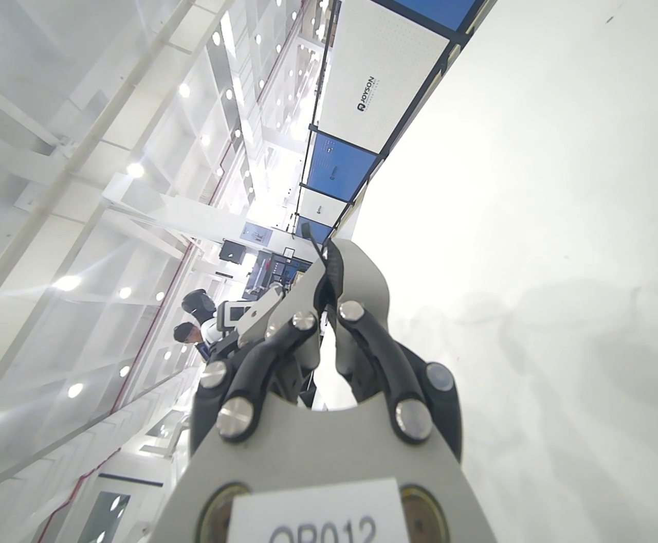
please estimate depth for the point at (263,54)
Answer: It's 622.8 centimeters away.
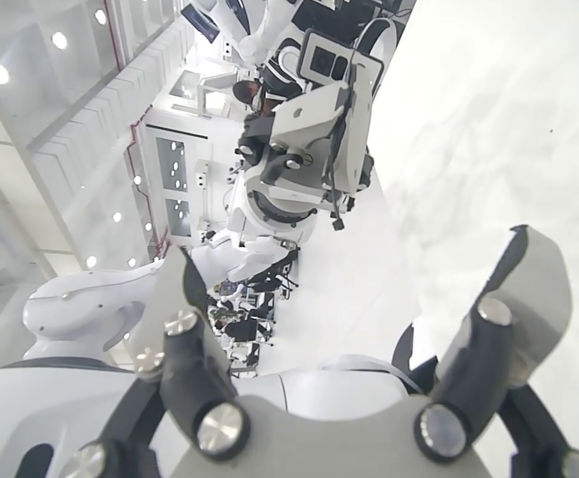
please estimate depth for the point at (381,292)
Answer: It's 174.3 centimeters away.
